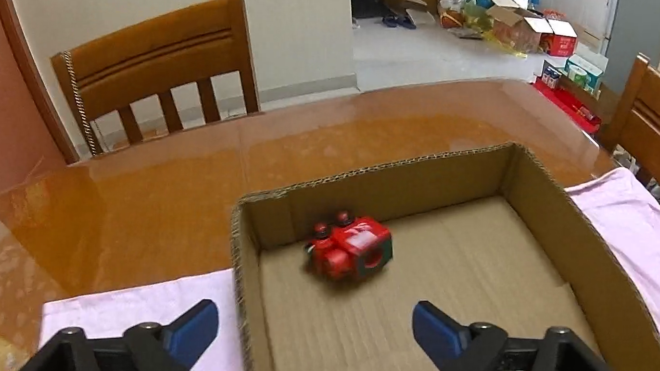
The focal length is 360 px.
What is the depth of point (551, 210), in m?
0.25
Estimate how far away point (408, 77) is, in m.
2.12
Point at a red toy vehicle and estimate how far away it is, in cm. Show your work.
Position in the image: (353, 247)
Endpoints: (313, 265), (385, 227)
Span in the image = sqrt((385 - 313)^2 + (265 - 227)^2) = 81 px
True span: about 6.2 cm
Depth = focal length * true span / span in the image = 360 * 6.2 / 81 = 27.6 cm
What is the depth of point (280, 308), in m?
0.26
